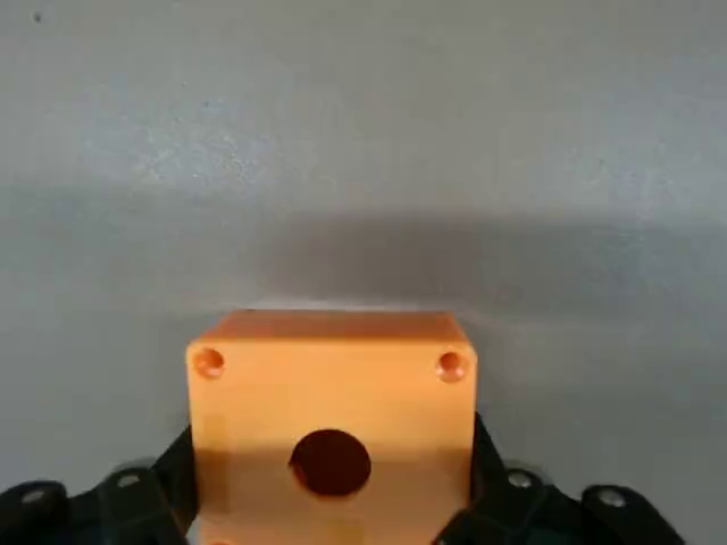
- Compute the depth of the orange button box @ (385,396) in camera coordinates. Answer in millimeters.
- 113 millimeters, roughly.
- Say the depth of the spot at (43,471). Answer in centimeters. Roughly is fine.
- I'd estimate 16 centimeters.
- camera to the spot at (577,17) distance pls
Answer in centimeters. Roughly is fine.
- Approximately 13 centimeters.
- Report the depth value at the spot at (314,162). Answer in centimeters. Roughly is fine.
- Looks like 14 centimeters.
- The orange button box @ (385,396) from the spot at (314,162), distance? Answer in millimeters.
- 74 millimeters or so.
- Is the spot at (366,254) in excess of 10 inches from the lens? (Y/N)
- N.
